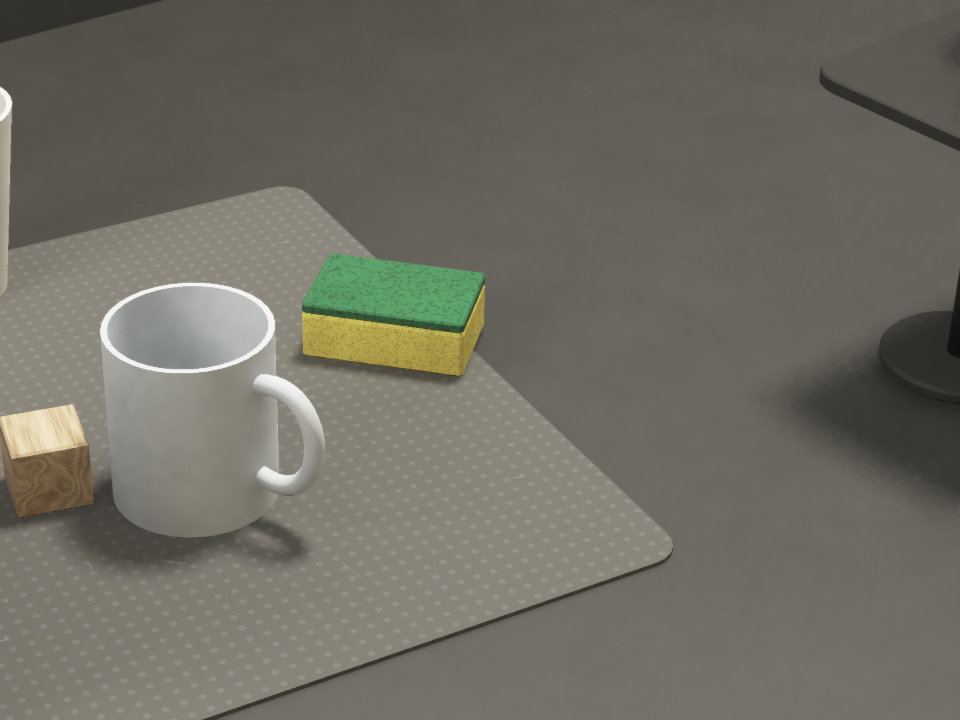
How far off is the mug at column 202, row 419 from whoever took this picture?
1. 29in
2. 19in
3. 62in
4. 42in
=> 4. 42in
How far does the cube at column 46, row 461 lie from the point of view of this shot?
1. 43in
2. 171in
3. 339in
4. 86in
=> 1. 43in
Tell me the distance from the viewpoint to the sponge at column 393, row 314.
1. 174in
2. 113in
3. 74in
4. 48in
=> 4. 48in
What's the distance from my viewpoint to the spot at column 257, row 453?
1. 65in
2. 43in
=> 2. 43in
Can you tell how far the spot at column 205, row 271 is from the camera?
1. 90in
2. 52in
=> 2. 52in
